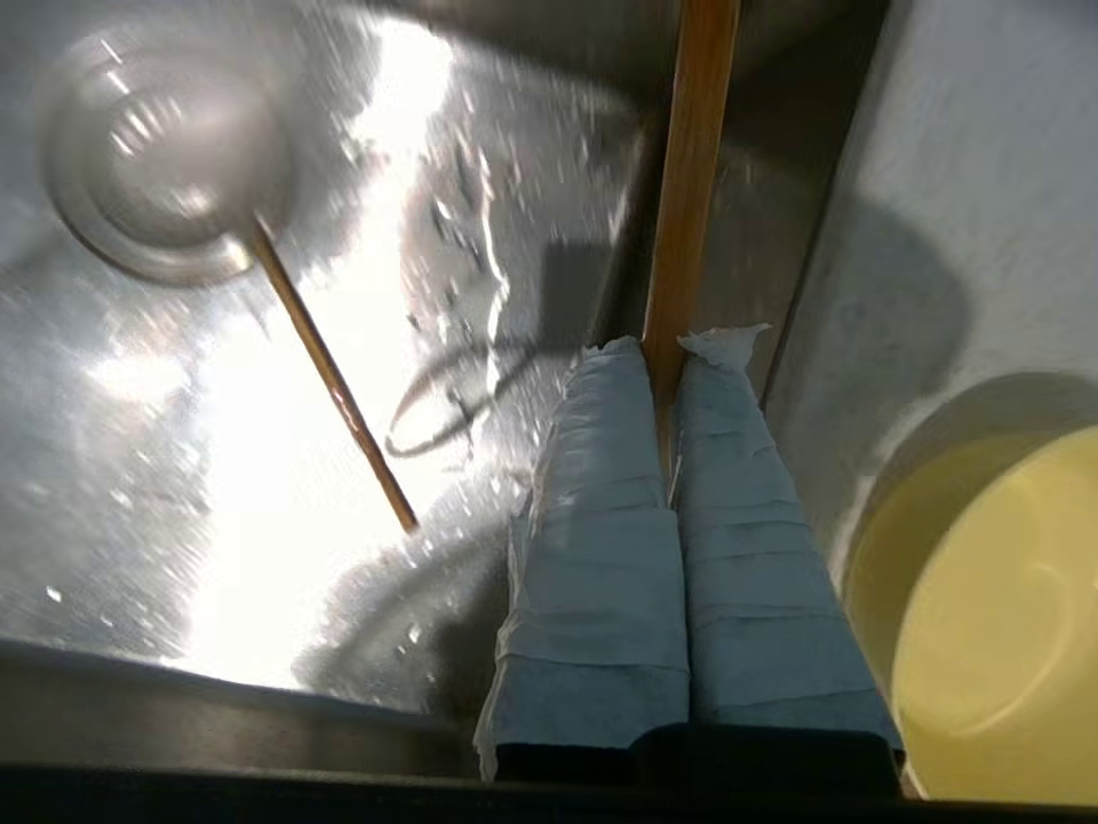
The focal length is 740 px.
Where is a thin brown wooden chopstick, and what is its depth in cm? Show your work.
Pixel: (260, 242)
Endpoints: (251, 226), (410, 530)
Size in pixels = √((410 − 251)² + (530 − 226)²) = 343 px
Real size ≈ 18.8 cm
Distance from the camera = focal length × real size / size in pixels = 740 × 18.8 / 343 = 40.6 cm
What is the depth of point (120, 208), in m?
0.383
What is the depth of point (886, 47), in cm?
22.6
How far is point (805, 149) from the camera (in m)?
0.240
